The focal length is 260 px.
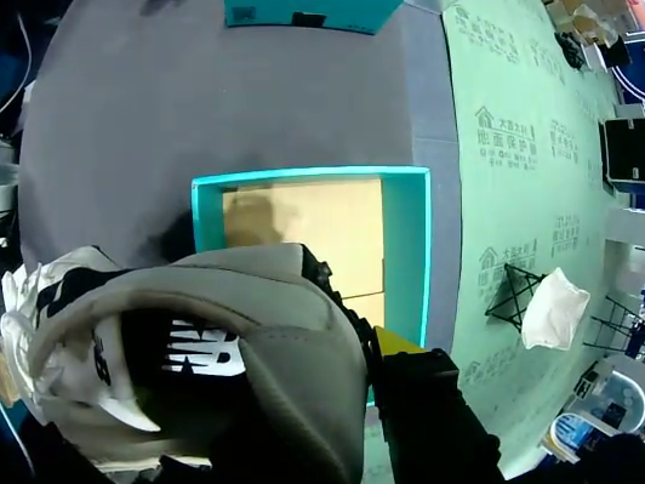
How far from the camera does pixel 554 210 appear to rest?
1.642 metres

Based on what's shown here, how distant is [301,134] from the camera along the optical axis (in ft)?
1.342

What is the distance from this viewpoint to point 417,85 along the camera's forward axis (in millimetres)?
1218

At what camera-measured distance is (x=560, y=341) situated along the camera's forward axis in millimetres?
1104

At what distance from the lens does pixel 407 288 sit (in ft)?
1.269

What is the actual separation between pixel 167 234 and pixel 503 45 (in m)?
2.586

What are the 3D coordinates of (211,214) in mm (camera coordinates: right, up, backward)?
(-152, 37, -327)

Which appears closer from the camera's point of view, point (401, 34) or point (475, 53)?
point (401, 34)

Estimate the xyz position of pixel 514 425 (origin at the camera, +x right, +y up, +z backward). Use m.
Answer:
(2.715, -2.802, -2.256)

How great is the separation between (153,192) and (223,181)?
0.216 m

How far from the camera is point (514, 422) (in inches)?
87.89

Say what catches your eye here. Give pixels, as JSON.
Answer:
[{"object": "shoe", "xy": [189, 357]}]

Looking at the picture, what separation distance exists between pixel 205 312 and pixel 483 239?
177.0 centimetres

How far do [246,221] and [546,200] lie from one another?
238.9 centimetres

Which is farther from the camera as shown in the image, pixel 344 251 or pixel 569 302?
pixel 569 302

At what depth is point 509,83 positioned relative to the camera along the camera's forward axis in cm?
134.3

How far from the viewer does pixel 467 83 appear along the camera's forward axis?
4.166ft

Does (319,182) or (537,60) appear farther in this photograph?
(537,60)
